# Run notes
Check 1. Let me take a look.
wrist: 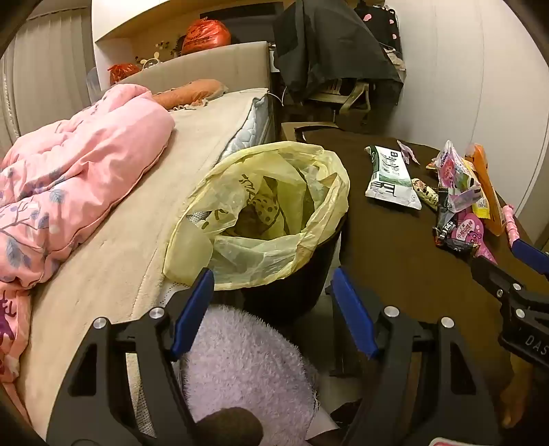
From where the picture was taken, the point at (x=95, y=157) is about 10.5 inches away.
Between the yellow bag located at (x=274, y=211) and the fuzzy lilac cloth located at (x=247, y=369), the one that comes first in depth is the fuzzy lilac cloth.
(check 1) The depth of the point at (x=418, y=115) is 38.1 inches.
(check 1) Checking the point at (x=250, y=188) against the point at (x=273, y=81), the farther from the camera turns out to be the point at (x=273, y=81).
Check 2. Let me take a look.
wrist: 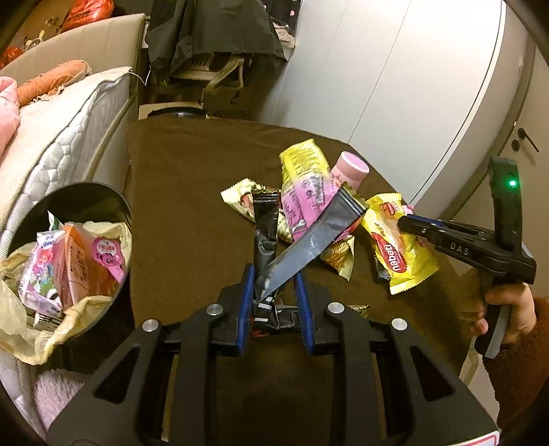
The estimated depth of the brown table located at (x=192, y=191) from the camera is 8.8 inches.
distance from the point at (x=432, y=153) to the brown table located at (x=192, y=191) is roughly 26.4 inches
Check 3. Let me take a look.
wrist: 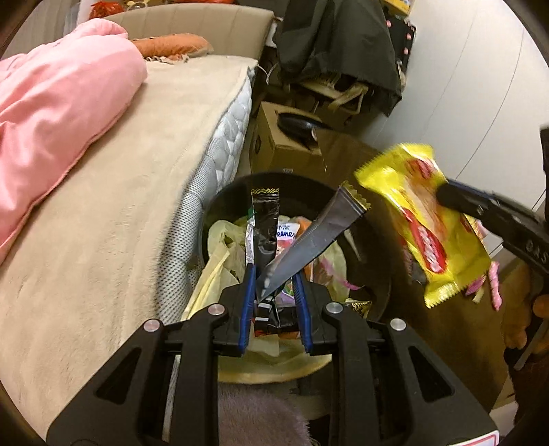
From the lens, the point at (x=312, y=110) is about 49.0 inches away.
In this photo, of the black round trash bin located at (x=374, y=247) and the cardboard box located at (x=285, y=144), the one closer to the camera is the black round trash bin.
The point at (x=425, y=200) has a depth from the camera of 5.1 inches.
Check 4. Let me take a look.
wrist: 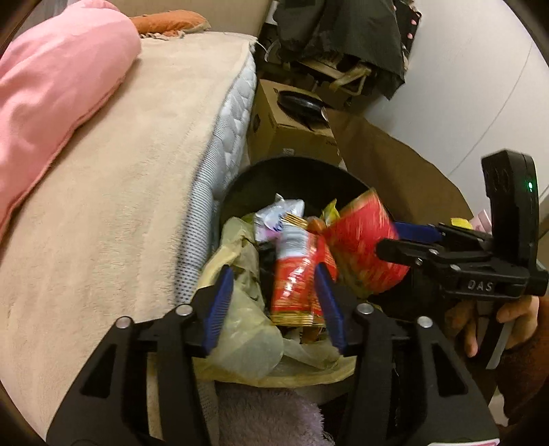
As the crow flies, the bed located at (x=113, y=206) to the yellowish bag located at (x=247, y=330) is 4.5 inches.
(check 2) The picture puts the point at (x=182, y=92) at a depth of 44.9 inches.
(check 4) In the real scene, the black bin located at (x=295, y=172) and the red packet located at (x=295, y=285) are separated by 5.4 inches, point to point.
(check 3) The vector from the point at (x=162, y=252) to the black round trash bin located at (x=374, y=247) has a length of 9.1 inches.
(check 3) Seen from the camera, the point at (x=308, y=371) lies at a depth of 4.8 inches.
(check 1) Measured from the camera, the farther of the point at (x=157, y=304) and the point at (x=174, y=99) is the point at (x=174, y=99).
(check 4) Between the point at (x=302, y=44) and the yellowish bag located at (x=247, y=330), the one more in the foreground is the yellowish bag located at (x=247, y=330).
